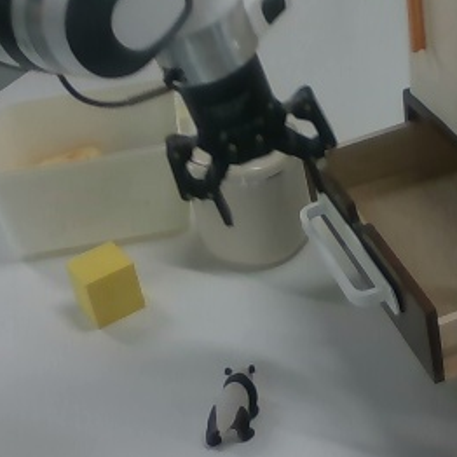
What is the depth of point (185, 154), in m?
0.946
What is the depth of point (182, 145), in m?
0.940
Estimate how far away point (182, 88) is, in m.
0.893
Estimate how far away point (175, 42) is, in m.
0.840
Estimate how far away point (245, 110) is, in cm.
89.2
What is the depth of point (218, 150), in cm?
94.1
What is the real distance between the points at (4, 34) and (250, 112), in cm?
21.3
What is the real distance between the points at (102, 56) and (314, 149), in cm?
26.3
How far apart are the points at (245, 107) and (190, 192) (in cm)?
11.3
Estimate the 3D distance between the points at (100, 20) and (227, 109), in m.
0.173
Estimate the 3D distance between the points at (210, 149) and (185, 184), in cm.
4.2
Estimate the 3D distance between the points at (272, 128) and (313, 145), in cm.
4.7
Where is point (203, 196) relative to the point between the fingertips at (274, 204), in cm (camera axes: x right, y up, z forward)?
-6.5, 0.8, -2.7
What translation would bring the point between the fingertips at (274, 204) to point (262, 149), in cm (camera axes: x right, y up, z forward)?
-1.0, 4.9, -5.3
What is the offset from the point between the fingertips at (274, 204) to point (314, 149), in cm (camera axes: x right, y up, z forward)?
3.7, 5.0, -3.9
